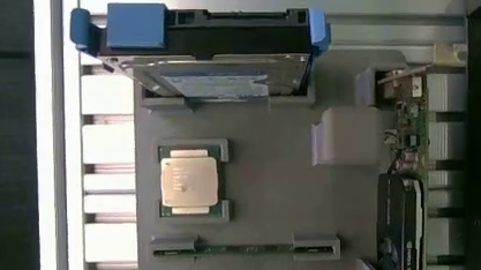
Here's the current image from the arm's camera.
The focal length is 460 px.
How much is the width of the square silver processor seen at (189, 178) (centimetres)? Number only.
4.2
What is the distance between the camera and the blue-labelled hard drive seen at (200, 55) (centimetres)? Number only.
21.4
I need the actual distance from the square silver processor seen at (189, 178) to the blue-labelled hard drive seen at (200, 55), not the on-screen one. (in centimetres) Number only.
15.1
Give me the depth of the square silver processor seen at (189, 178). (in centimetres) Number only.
34.9
